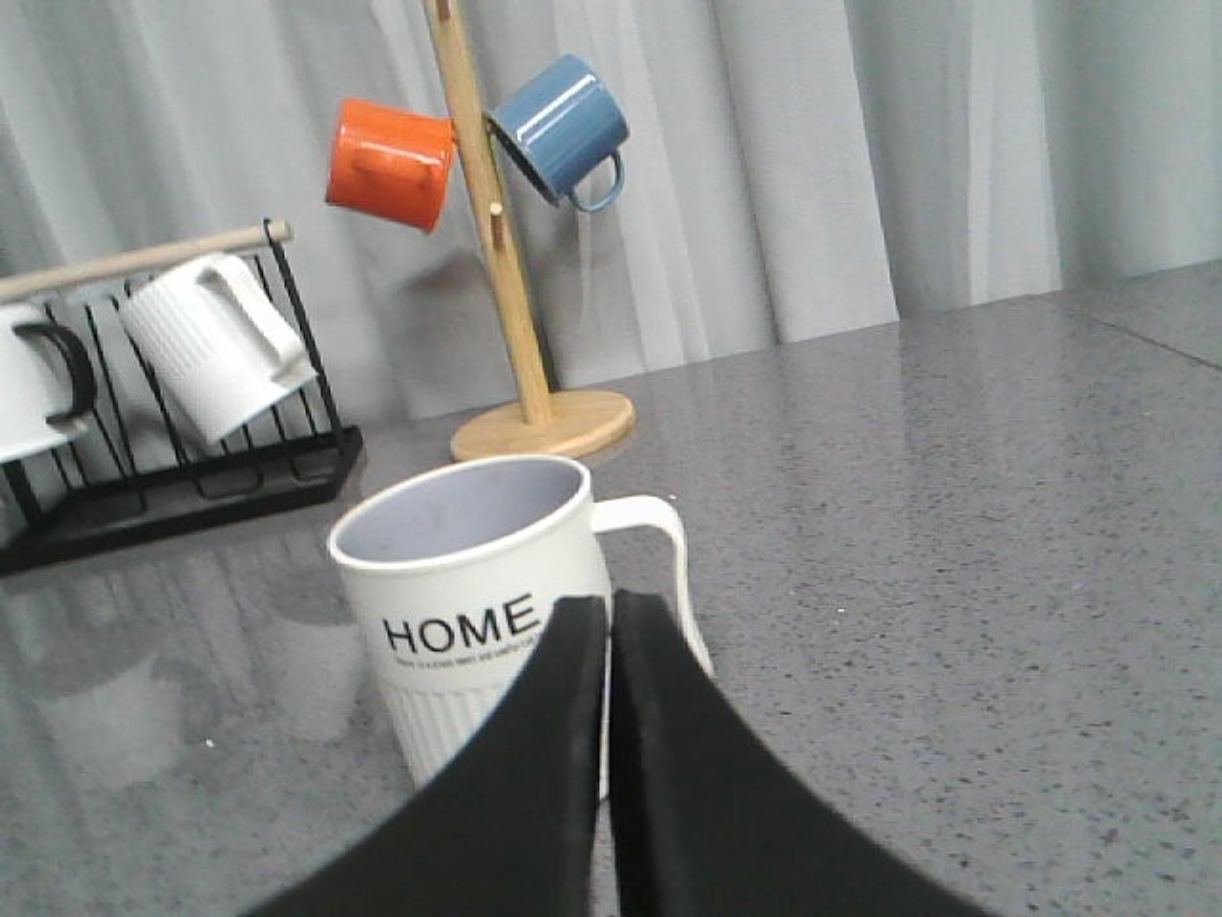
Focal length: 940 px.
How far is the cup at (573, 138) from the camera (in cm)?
58.5
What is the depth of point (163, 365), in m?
0.58
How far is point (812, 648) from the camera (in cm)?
35.6
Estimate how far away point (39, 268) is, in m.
0.75
